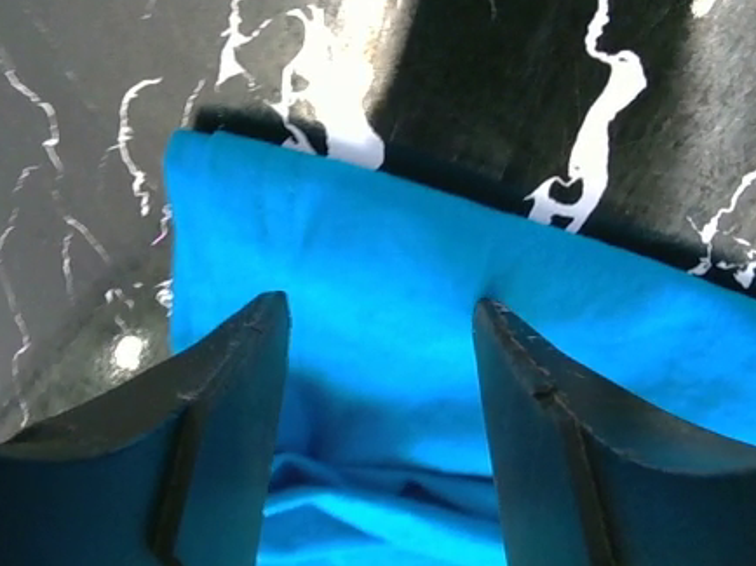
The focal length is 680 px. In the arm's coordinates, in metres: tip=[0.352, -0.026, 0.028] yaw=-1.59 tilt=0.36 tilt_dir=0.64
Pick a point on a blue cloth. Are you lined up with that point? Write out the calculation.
Blue cloth: pixel (380, 547)
Going straight down, the gripper lands at: (388, 297)
Offset right in the picture ≈ 0.000 m
Offset up in the picture ≈ -0.087 m
Picture right, in the arm's axes = (cos(yaw), sin(yaw)) = (cos(-1.59), sin(-1.59)) = (-0.019, -1.000)
Picture up, in the arm's axes = (-sin(yaw), cos(yaw)) = (1.000, -0.019)
Move = offset right × picture right + offset up × picture up = 0.000 × (-0.019, -1.000) + (-0.087) × (1.000, -0.019) = (-0.087, 0.002) m
Goal = tip + move = (0.352, -0.026) + (-0.087, 0.002) = (0.265, -0.024) m
Distance to move = √((-0.087)² + 0.002²) = 0.087 m
Lined up (within 0.02 m)? 0.087 ≥ 0.02, so no
